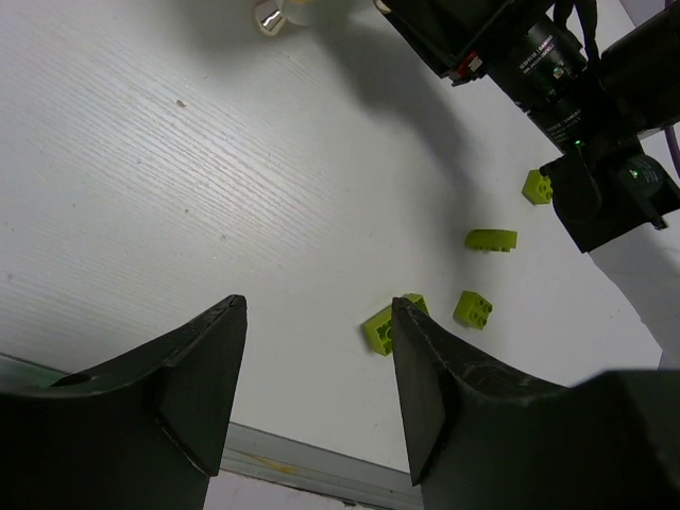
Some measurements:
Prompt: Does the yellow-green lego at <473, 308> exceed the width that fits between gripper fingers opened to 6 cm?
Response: no

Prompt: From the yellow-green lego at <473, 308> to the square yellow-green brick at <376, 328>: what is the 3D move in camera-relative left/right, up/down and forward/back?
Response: left: 11.2 cm, down: 1.1 cm and back: 6.3 cm

